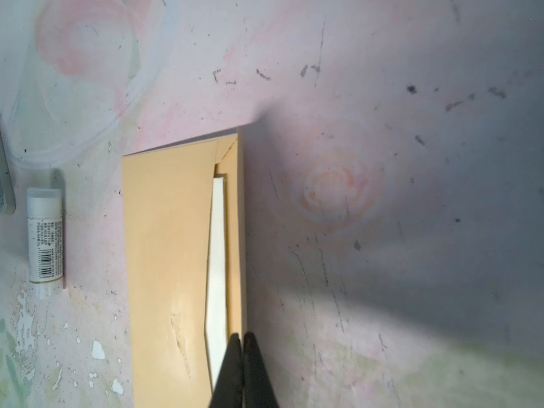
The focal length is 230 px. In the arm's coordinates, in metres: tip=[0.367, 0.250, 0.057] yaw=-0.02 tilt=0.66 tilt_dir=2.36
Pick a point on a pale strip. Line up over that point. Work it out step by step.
Pale strip: at (218, 269)
Going straight down, the gripper lands at: (273, 306)
Gap right in the image ≈ -0.029 m
Gap up in the image ≈ 0.018 m
Image right, in the arm's axes = (cos(yaw), sin(yaw)) = (cos(-0.02), sin(-0.02)) = (1.000, -0.020)
Image up, in the arm's axes = (-sin(yaw), cos(yaw)) = (0.020, 1.000)
Move = gap right · image right + gap up · image up = -0.029 · (1.000, -0.020) + 0.018 · (0.020, 1.000) = (-0.029, 0.019) m
New position = tip + move = (0.367, 0.250) + (-0.029, 0.019) = (0.338, 0.269) m
Length of the move = √((-0.029)² + 0.019²) = 0.035 m
Already lined up (within 0.02 m)? 0.035 ≥ 0.02, so no
